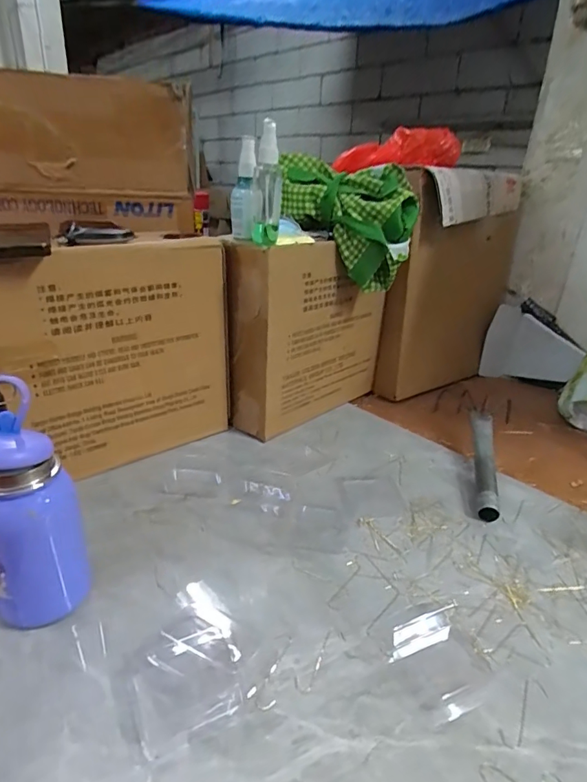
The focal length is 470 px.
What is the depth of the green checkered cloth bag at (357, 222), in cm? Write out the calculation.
Edges: (281, 213), (418, 213)
True size ≈ 19.5 cm
Apparent size = 418 - 281 = 137 px
Distance = focal length × true size / apparent size = 470 × 19.5 / 137 = 66.9 cm
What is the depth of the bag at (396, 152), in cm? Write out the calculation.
Edges: (334, 159), (461, 152)
True size ≈ 20.4 cm
Apparent size = √((461 - 334)² + (159 - 152)²) = 127 px
Distance = focal length × true size / apparent size = 470 × 20.4 / 127 = 75.5 cm
